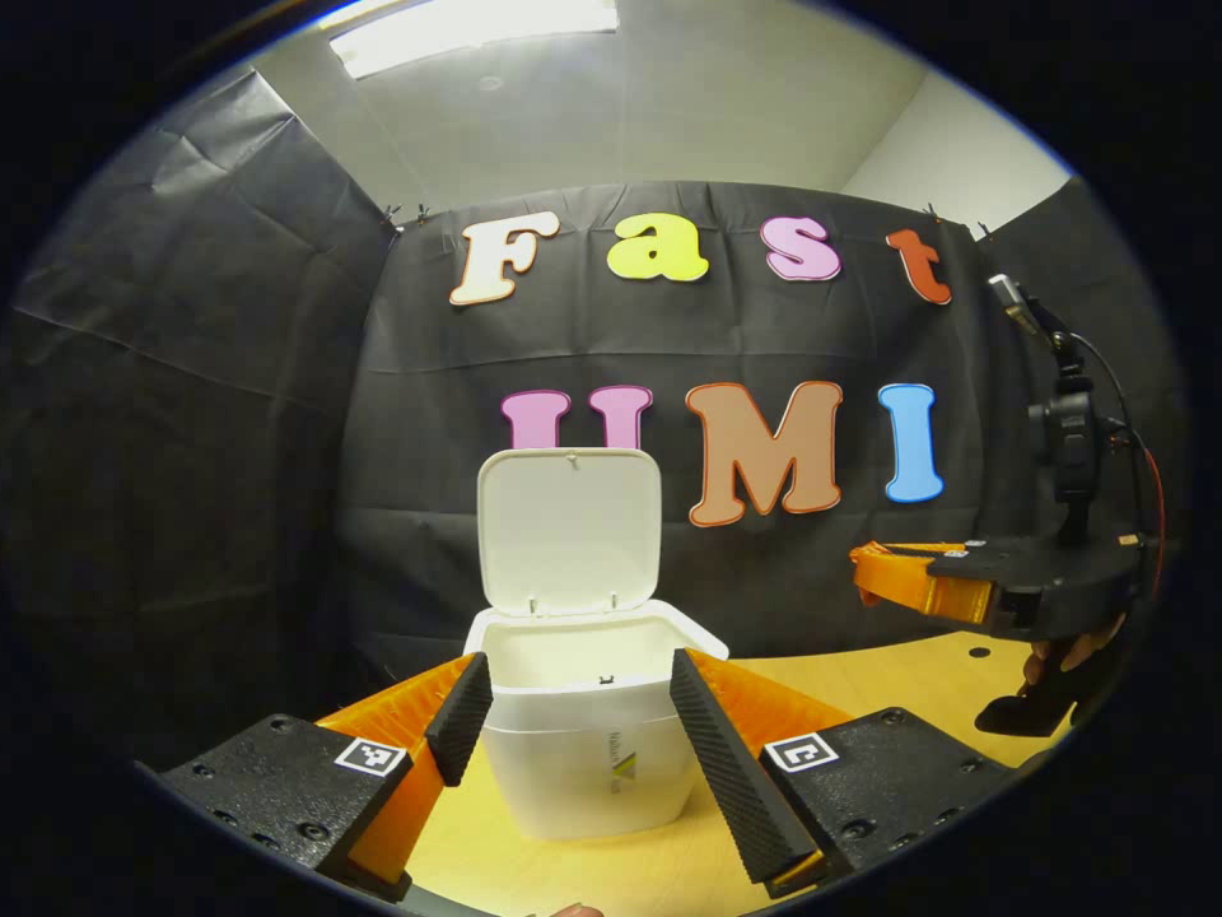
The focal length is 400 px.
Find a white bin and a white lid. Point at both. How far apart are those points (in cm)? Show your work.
White bin: at (589, 564), depth ≈ 41.3 cm
White lid: at (567, 498), depth ≈ 40.6 cm
Gap in the image plane ≈ 8.5 cm
Depth gap = 41.3 - 40.6 = 0.7 cm
Total distance = √(gap in the image plane² + depth gap²) = √(8.5² + 0.7²) = 8.5 cm
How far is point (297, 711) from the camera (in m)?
0.50
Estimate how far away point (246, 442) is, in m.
0.49
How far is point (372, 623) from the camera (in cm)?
80.3
